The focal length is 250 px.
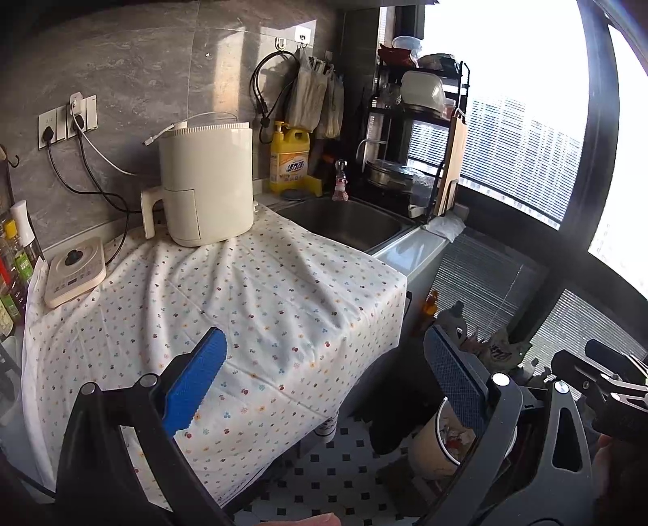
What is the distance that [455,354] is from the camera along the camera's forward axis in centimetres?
8.2

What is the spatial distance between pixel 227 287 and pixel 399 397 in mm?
1154

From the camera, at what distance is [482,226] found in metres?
0.78

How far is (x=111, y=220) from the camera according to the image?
474 mm

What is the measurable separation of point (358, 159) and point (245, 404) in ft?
2.80

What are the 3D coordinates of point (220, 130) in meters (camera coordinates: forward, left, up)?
(0.392, 0.191, 0.241)

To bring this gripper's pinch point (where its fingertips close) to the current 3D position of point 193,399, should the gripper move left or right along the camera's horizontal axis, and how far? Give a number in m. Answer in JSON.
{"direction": "left", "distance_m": 0.048}

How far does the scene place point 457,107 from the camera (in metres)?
0.56

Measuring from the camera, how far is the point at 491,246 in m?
0.78

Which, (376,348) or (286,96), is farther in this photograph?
(286,96)

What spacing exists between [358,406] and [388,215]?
87.3cm

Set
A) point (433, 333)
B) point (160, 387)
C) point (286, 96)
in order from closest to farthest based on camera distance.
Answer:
point (160, 387), point (433, 333), point (286, 96)

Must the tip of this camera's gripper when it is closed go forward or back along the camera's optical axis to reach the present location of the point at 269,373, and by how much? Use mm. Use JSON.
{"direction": "forward", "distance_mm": 144}

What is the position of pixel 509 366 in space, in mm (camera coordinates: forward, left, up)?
(729, -755, -436)

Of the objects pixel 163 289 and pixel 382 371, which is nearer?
pixel 163 289

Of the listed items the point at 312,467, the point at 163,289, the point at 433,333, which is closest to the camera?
the point at 433,333

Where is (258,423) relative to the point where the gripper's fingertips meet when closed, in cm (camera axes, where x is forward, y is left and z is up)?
(11.7, 7.9, -16.4)

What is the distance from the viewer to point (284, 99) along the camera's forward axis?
0.70 m

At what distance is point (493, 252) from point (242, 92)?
1.02 meters

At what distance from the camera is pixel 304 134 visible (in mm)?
771

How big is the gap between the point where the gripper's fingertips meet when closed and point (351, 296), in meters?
0.28

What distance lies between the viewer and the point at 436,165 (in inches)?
34.10

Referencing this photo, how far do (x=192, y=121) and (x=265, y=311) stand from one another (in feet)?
1.83

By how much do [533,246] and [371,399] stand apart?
103.2cm

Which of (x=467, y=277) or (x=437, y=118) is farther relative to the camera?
(x=467, y=277)

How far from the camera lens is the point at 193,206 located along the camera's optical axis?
43.5cm

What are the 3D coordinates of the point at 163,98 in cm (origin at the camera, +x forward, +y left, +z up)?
(44.1, 41.1, 41.5)
